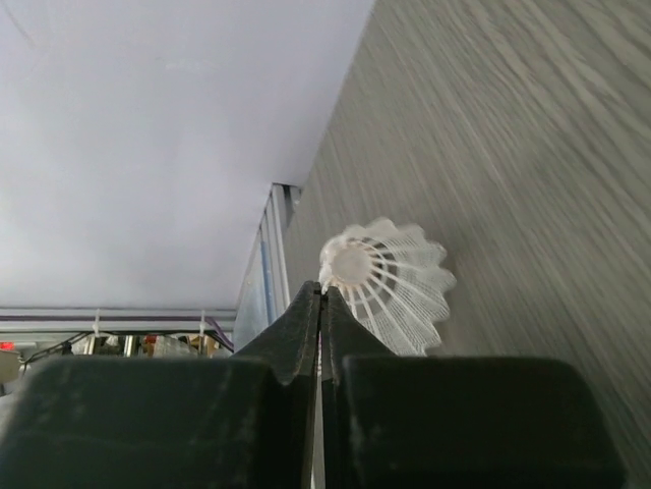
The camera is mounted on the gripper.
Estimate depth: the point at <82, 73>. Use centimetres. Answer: Approximately 31.3 cm.
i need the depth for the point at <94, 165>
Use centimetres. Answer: 38.5 cm from the camera.
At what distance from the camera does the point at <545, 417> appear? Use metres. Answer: Roughly 0.031 m.
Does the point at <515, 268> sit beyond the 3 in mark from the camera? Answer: yes
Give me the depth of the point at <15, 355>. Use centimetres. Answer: 56.4 cm.
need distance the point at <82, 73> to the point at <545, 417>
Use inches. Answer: About 15.1 in.
